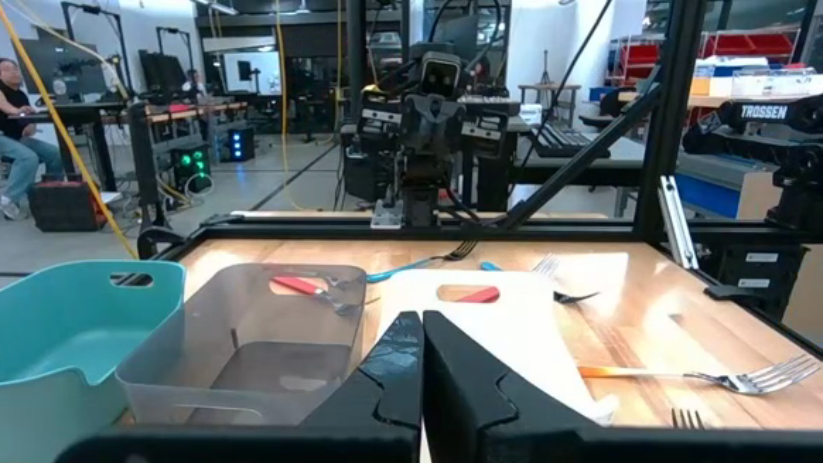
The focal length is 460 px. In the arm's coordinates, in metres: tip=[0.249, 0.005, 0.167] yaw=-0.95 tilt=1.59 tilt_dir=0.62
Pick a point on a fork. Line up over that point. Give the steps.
Fork: at (774, 377)
Spot straight below the gripper: below the image
Error right in the image ≈ 0.324 m
Error up in the image ≈ 0.233 m
Image right, in the arm's axes = (cos(yaw), sin(yaw)) = (cos(-0.95), sin(-0.95)) = (0.582, -0.813)
Image up, in the arm's axes = (-sin(yaw), cos(yaw)) = (0.813, 0.582)
Move = error right × image right + error up × image up = 0.324 × (0.582, -0.813) + 0.233 × (0.813, 0.582) = (0.378, -0.128) m
Goal = tip + move = (0.249, 0.005) + (0.378, -0.128) = (0.627, -0.123) m
Length of the move = √(0.378² + (-0.128)²) = 0.399 m
Lined up already (within 0.02 m)? 0.399 ≥ 0.02, so no
